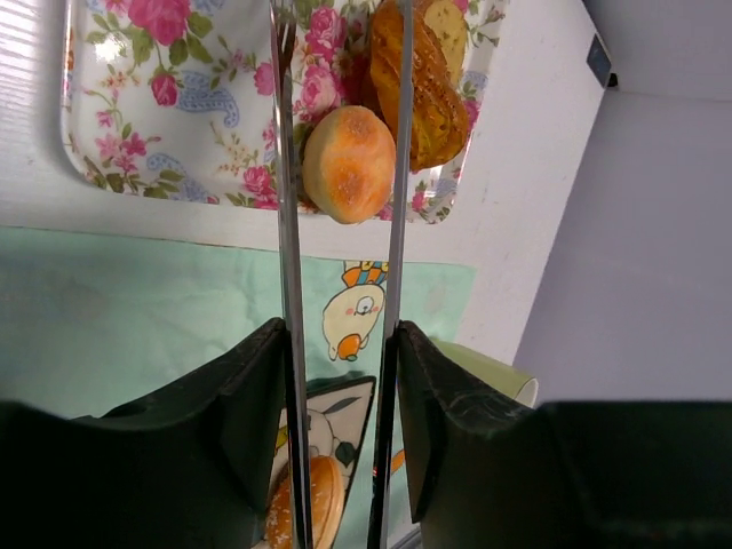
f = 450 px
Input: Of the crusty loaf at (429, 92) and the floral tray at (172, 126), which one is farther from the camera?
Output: The crusty loaf is more distant.
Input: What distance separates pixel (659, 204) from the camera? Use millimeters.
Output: 651 mm.
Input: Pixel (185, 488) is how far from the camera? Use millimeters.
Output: It's 62 mm away.
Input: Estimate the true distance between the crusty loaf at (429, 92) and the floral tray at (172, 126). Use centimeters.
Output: The distance is about 13.9 cm.
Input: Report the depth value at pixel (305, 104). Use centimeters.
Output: It's roughly 25.2 cm from the lens.
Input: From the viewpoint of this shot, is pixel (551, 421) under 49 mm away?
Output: Yes.
